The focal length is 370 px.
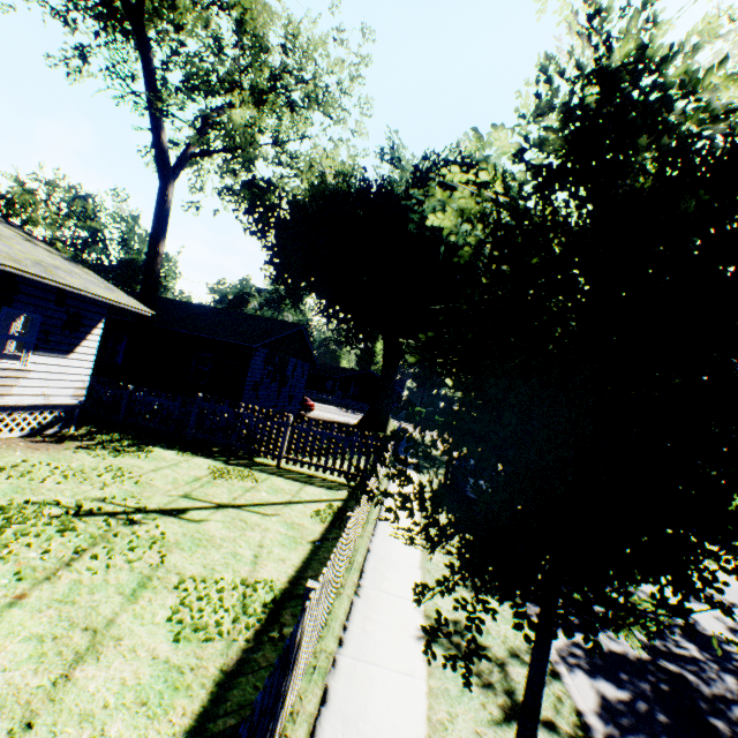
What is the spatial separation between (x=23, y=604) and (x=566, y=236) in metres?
7.28

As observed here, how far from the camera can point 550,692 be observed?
16.0 feet

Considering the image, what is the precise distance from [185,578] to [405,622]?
11.5ft

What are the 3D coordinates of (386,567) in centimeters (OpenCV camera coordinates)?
(36, 398, 739)

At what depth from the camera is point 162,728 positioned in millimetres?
3461

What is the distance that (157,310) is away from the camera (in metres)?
21.1

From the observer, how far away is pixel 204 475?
429 inches

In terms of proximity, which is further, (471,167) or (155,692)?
(471,167)

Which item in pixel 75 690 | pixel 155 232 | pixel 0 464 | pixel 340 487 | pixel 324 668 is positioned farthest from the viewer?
pixel 155 232

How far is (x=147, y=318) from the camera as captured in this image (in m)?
16.7

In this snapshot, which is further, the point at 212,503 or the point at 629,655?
the point at 212,503

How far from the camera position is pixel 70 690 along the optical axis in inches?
143

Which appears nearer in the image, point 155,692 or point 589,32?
point 589,32

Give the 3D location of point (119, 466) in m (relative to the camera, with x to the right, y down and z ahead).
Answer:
(-6.85, 2.67, 10.12)

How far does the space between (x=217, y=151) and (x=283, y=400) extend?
14607 mm

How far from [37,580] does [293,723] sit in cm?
407

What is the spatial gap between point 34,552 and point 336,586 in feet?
15.0

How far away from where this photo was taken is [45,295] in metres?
10.6

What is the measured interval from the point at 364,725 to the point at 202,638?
2.24 meters

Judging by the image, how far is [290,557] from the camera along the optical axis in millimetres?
7164

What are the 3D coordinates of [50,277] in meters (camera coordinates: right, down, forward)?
(-8.12, -2.33, 9.40)

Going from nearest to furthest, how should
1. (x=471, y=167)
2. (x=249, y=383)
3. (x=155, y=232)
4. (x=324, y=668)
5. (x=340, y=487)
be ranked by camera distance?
(x=324, y=668) → (x=340, y=487) → (x=155, y=232) → (x=249, y=383) → (x=471, y=167)

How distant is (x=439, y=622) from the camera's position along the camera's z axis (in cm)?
321
